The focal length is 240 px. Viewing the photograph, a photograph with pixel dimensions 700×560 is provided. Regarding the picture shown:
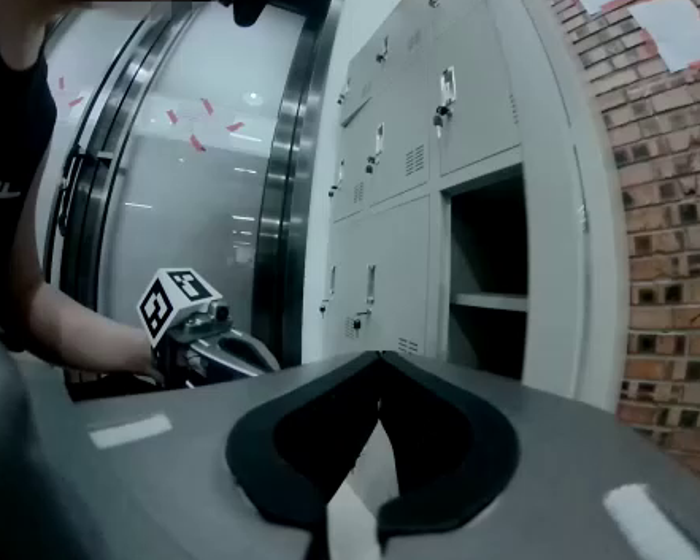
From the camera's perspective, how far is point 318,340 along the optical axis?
38.67 inches

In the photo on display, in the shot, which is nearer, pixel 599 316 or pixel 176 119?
pixel 599 316

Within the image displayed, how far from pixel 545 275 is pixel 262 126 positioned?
4.407 ft

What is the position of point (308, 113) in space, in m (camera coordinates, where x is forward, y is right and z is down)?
(0.965, -0.217, -0.768)

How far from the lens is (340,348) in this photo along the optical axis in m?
0.829

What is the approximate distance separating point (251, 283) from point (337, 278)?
438 mm

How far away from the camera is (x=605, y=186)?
18.4 cm

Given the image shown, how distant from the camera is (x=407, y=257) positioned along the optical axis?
1.775ft

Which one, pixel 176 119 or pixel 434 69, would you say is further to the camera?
pixel 176 119

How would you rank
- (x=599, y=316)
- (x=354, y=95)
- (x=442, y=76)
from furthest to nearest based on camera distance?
(x=354, y=95)
(x=442, y=76)
(x=599, y=316)

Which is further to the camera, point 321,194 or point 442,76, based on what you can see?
point 321,194

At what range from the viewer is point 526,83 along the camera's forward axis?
25.5cm

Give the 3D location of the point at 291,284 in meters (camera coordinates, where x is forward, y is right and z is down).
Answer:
(0.956, -0.233, 0.021)

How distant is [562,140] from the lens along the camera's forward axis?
224 millimetres

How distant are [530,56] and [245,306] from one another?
1.250 metres

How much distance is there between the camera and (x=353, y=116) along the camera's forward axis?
878 mm

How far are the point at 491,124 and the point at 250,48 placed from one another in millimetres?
1536

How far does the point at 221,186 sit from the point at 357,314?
2.833 ft

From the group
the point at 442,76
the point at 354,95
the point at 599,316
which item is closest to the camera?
the point at 599,316

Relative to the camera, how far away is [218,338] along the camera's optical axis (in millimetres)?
281

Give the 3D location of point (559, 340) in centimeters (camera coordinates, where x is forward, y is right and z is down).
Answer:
(24.9, 27.4, 9.1)

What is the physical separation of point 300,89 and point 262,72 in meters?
0.249

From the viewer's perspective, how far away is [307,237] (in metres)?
0.978
